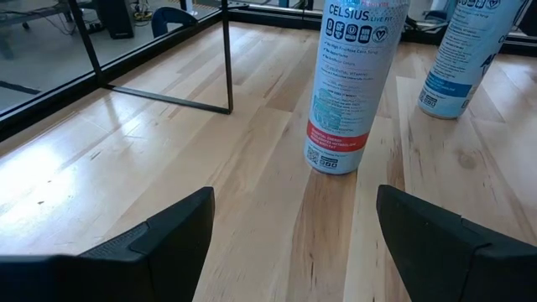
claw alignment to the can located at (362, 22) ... right: 4.8 cm and up: 7.5 cm
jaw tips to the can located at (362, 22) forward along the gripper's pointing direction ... 9.4 cm
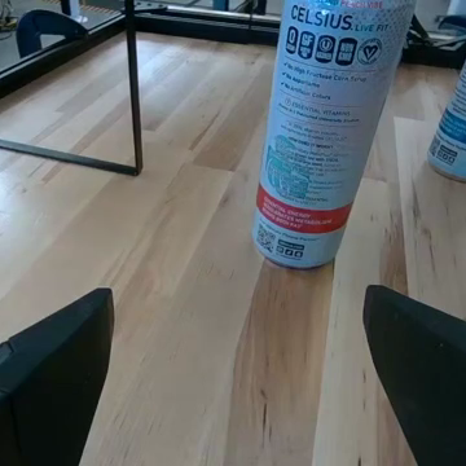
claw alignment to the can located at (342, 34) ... right: 4.8 cm and up: 7.5 cm
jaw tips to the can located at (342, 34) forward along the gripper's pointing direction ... 9.4 cm
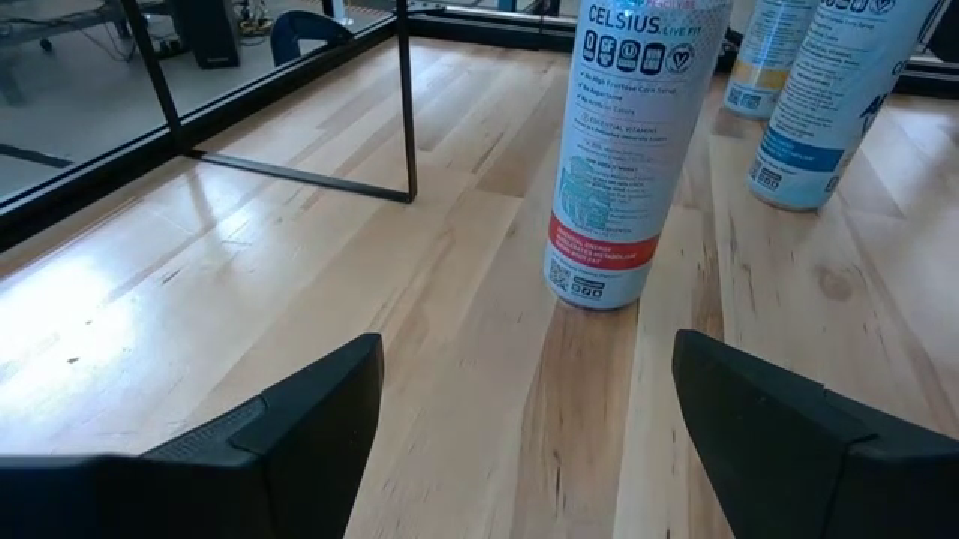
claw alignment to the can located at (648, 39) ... right: 4.8 cm and up: 7.5 cm
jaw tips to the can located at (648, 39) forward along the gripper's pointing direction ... 9.3 cm
